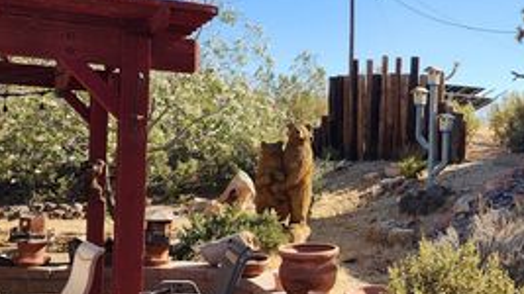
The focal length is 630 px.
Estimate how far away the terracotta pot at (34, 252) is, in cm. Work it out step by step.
Edges: (15, 256), (48, 256)
True span ~ 31.4 cm
Span in pixels = 48 - 15 = 33 px
Depth = focal length * true span / span in pixels = 630 * 31.4 / 33 = 599.5 cm
